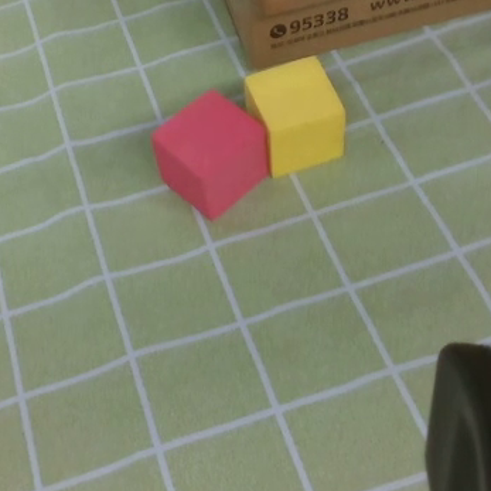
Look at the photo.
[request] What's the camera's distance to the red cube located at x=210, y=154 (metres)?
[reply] 0.389
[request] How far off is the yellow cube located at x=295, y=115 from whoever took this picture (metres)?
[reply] 0.396
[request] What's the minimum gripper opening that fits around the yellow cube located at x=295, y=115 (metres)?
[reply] 0.038
